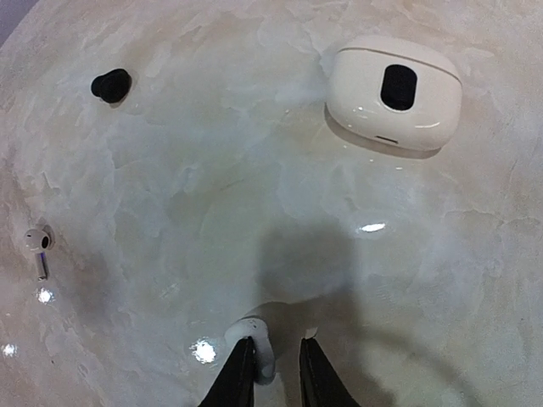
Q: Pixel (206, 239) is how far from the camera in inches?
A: As far as I can tell, pixel (206, 239) is 4.7 inches from the camera.
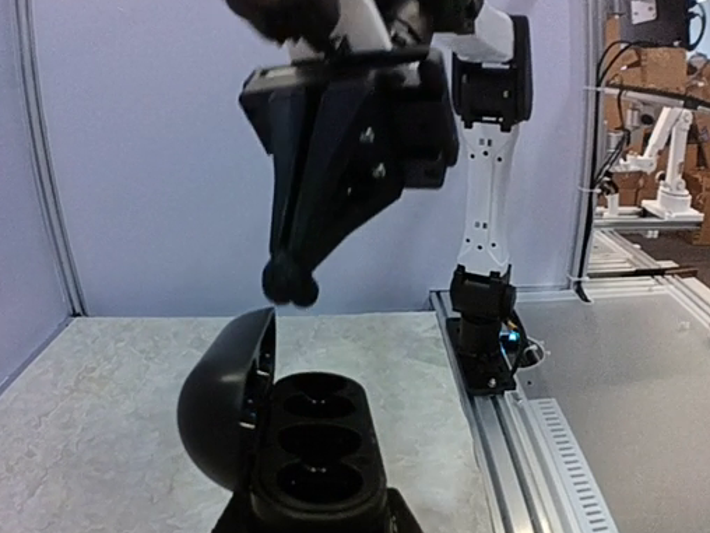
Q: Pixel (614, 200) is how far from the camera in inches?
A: As far as I can tell, pixel (614, 200) is 48.1 inches from the camera.
